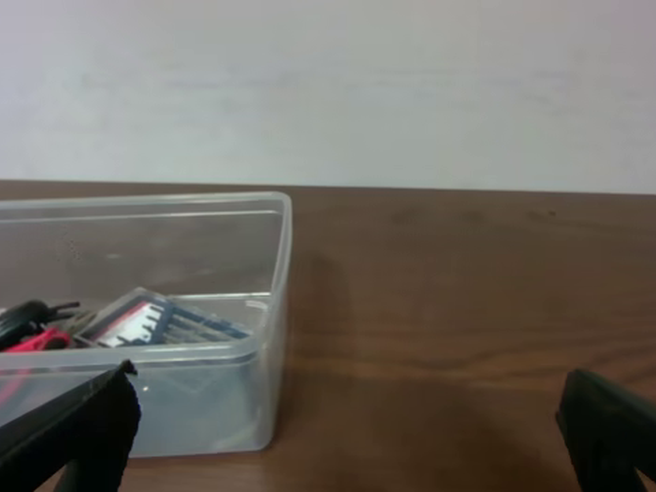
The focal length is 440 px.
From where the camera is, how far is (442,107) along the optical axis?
0.55 m

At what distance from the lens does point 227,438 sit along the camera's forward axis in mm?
265

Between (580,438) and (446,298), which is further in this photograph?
(446,298)

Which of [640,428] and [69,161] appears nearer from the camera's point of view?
[640,428]

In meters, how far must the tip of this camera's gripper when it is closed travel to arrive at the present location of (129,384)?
0.05

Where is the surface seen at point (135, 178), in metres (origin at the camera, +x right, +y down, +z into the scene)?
(-0.280, -0.099, 0.657)

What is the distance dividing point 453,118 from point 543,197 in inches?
6.24

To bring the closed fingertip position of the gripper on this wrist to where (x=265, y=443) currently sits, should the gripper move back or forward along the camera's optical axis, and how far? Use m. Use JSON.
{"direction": "forward", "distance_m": 0.182}

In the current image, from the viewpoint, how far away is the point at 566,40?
0.49m

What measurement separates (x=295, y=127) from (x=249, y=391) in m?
0.42

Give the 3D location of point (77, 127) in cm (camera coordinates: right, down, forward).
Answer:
(-35.0, -16.6, 62.9)

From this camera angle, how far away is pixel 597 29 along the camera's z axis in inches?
18.97

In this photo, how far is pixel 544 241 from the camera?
18.63 inches

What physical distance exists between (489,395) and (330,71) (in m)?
0.41

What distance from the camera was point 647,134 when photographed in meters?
0.53

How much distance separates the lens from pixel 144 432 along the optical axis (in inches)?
10.14

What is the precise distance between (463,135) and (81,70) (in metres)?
0.50

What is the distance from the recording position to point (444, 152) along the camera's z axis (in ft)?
1.89

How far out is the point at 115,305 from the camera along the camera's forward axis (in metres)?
0.38

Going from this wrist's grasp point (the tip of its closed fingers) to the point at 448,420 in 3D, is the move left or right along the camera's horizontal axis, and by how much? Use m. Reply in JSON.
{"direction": "right", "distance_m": 0.076}

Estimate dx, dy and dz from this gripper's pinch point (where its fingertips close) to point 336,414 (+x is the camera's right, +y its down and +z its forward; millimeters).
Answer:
(3, 79, 202)

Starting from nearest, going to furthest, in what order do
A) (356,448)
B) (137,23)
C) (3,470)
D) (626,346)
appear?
(3,470), (356,448), (626,346), (137,23)

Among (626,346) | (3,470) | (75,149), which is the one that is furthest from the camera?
(75,149)

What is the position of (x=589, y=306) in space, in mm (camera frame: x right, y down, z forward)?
(229, 53, 378)

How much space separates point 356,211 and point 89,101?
15.40 inches

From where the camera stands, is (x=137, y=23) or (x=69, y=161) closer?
(x=137, y=23)
